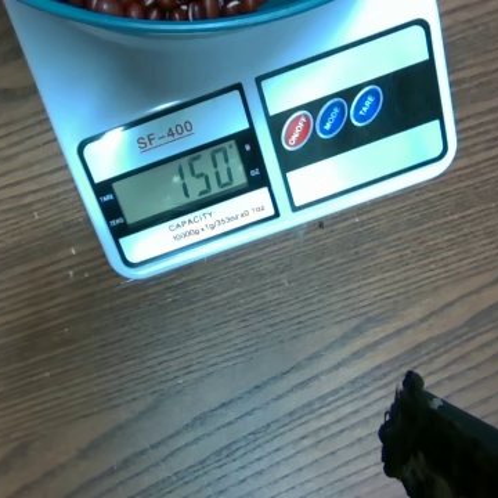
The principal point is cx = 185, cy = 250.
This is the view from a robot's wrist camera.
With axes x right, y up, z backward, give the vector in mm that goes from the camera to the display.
(7, 30, -181)
